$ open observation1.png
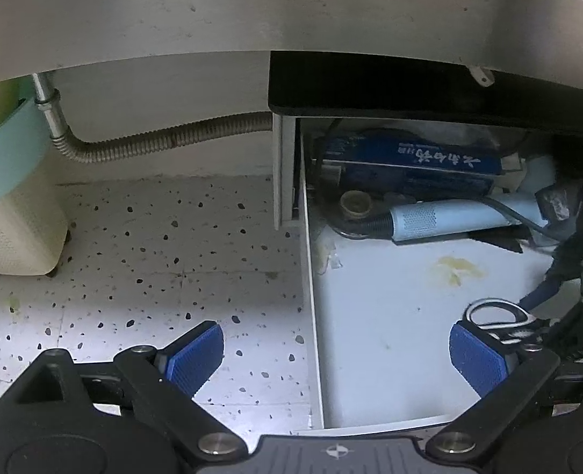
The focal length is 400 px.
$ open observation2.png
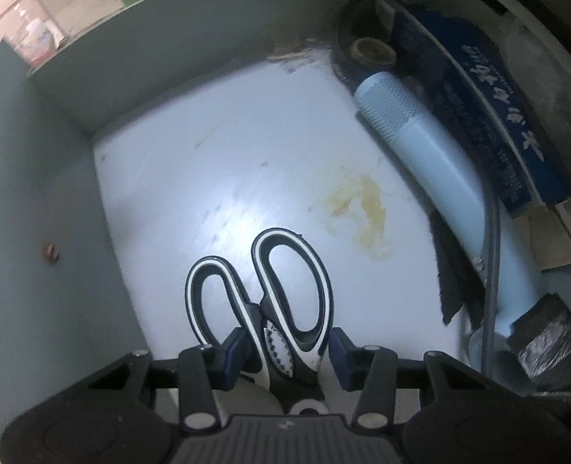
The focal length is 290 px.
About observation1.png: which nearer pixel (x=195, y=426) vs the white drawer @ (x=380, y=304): pixel (x=195, y=426)
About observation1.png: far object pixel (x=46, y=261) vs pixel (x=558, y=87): pixel (x=46, y=261)
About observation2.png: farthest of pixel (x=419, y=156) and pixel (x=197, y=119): pixel (x=197, y=119)
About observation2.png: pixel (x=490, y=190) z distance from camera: 14.4 cm
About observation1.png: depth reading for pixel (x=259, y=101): 73.1 cm
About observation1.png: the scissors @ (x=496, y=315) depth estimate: 38.0 cm
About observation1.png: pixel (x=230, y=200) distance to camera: 100.2 cm
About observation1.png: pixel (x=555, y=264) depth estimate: 31.2 cm
